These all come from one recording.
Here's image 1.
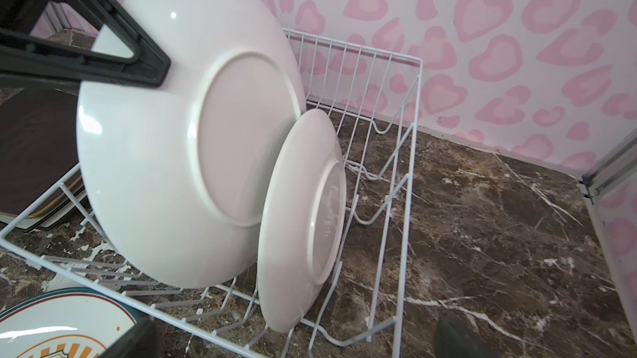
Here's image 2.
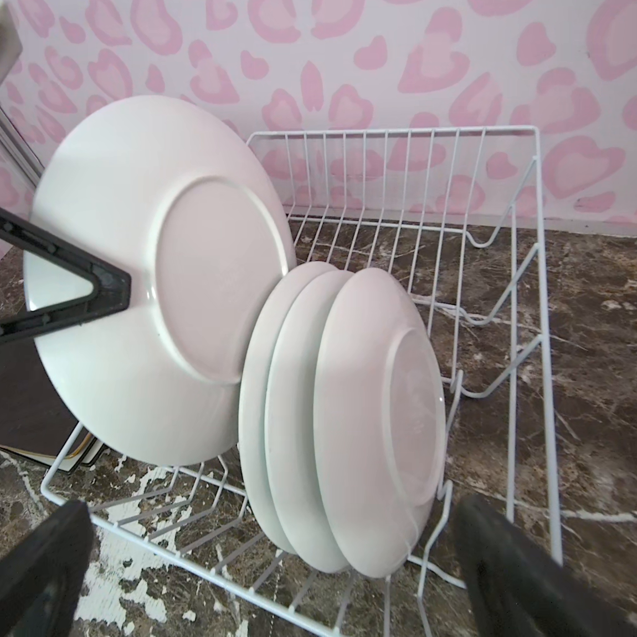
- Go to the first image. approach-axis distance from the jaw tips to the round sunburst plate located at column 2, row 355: 11 centimeters
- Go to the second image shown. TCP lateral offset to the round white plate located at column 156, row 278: left: 5 centimeters
